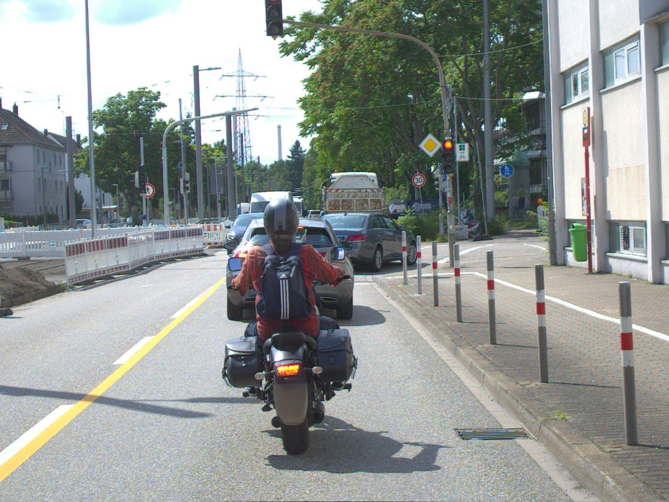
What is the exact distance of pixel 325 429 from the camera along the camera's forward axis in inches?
355

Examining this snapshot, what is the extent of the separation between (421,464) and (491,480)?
0.74 meters

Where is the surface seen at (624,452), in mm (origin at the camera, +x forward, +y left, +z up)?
(8533, -1720, -1189)

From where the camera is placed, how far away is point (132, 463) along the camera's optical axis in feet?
29.5

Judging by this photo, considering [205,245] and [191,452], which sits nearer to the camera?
[191,452]

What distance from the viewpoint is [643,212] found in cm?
2560

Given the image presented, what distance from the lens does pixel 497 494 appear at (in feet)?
26.1

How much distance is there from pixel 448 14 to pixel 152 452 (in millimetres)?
58740

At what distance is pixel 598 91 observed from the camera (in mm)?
29659

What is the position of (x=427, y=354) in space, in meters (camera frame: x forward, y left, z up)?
(15.51, -1.00, -1.12)

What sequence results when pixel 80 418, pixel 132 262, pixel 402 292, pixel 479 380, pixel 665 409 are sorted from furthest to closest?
pixel 132 262, pixel 402 292, pixel 479 380, pixel 80 418, pixel 665 409

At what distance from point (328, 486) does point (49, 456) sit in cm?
208

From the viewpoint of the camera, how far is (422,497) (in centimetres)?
806

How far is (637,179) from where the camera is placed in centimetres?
2597

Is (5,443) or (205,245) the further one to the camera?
(205,245)

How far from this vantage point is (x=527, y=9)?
70.2 metres

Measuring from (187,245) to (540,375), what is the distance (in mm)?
36019

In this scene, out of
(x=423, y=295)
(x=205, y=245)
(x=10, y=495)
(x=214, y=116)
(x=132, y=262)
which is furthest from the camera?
(x=214, y=116)

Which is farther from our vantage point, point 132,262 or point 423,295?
point 132,262

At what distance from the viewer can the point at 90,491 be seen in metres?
8.07

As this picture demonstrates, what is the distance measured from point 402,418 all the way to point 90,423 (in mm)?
2364

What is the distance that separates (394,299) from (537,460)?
15.5 m

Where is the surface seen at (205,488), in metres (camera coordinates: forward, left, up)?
(8.16, 0.74, -1.34)
